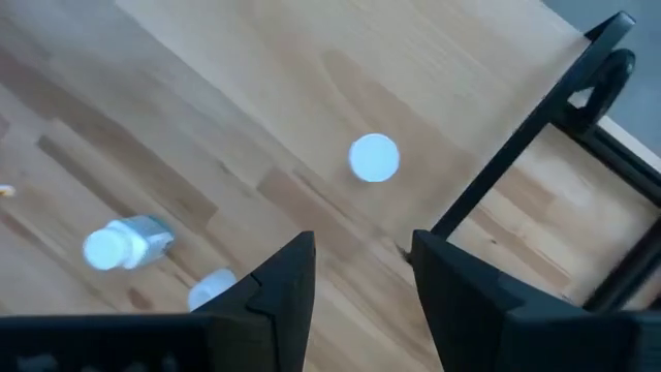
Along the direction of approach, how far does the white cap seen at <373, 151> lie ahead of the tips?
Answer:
I'd say 0.08 m.
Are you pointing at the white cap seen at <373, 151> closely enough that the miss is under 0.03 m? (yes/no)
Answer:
Yes
